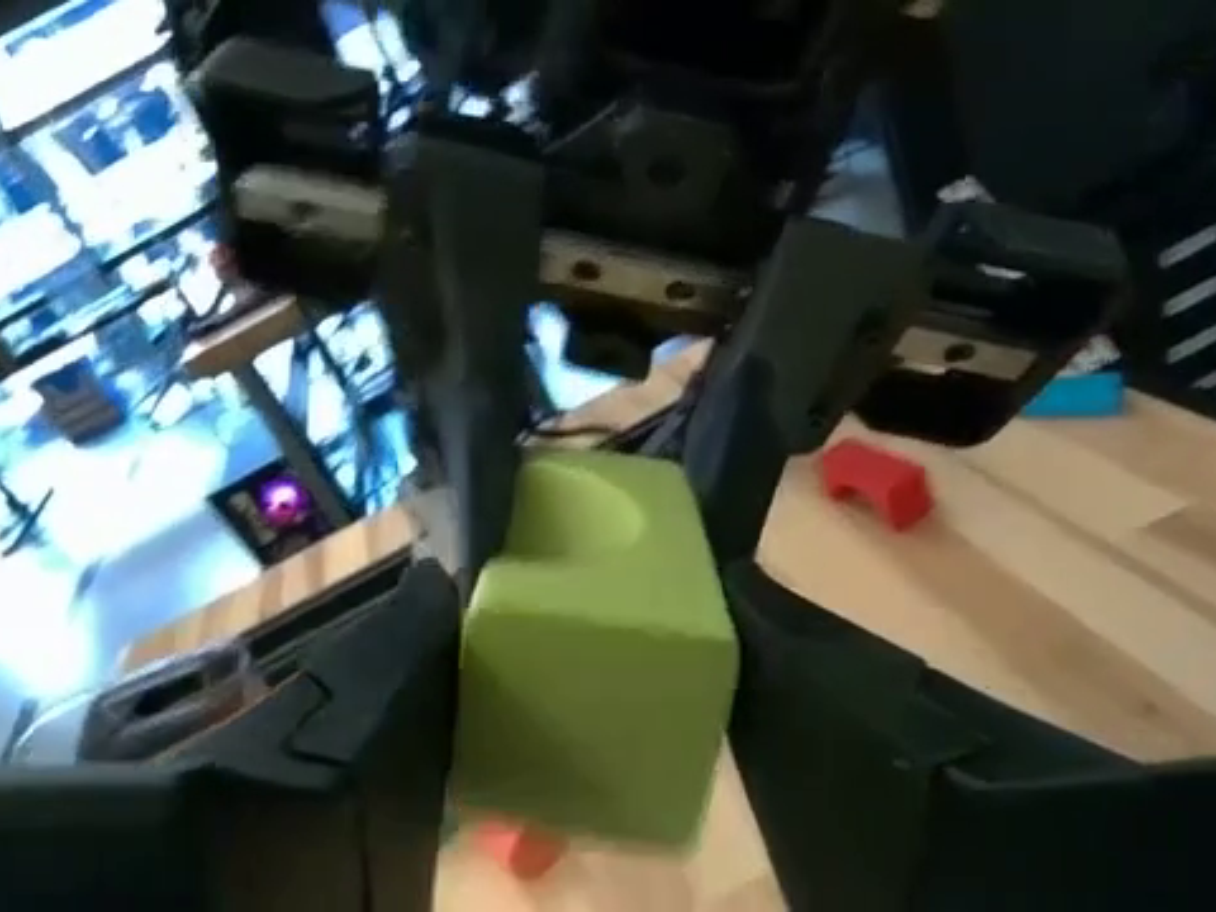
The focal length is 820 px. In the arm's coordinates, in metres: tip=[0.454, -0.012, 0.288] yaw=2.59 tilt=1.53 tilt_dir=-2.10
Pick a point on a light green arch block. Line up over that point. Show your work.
Light green arch block: pixel (604, 632)
Where the gripper would land: (582, 607)
Error right in the image ≈ 0.005 m
Error up in the image ≈ -0.019 m
Image right, in the arm's axes = (cos(yaw), sin(yaw)) = (cos(2.59), sin(2.59)) = (-0.852, 0.524)
Image up, in the arm's axes = (-sin(yaw), cos(yaw)) = (-0.524, -0.852)
Move = error right × image right + error up × image up = 0.005 × (-0.852, 0.524) + (-0.019) × (-0.524, -0.852) = (0.006, 0.019) m
Goal = tip + move = (0.454, -0.012) + (0.006, 0.019) = (0.460, 0.007) m
Length of the move = √(0.006² + 0.019²) = 0.01992 m
Lined up already (within 0.02 m)? 0.01992 < 0.02, so yes
